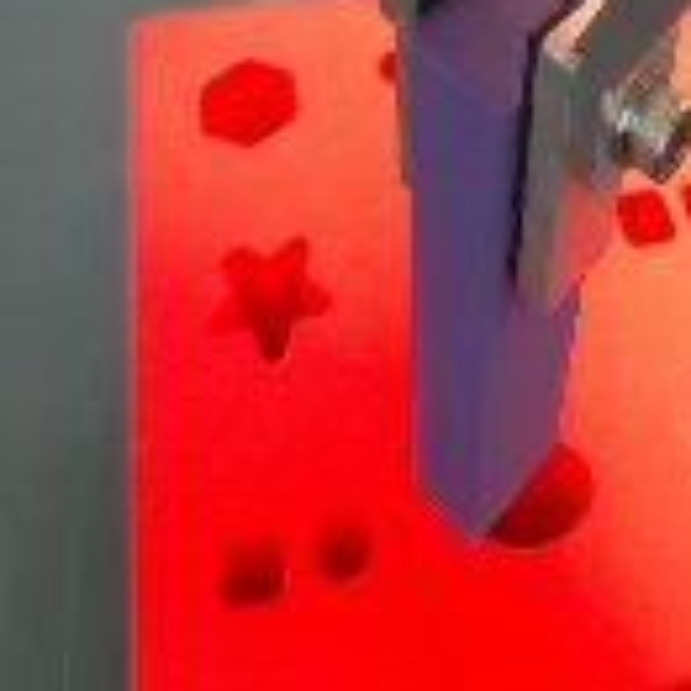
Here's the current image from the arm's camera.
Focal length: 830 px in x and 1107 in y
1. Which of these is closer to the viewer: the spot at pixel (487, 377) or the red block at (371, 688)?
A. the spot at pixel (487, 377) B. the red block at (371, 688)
A
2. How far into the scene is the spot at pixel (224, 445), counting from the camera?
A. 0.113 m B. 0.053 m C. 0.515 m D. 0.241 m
D
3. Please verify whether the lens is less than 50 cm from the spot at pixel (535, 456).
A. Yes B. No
A
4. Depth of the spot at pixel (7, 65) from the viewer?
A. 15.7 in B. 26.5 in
A
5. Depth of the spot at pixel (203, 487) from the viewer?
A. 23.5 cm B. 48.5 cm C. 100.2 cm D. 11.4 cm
A
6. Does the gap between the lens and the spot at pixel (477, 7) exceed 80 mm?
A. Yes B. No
A
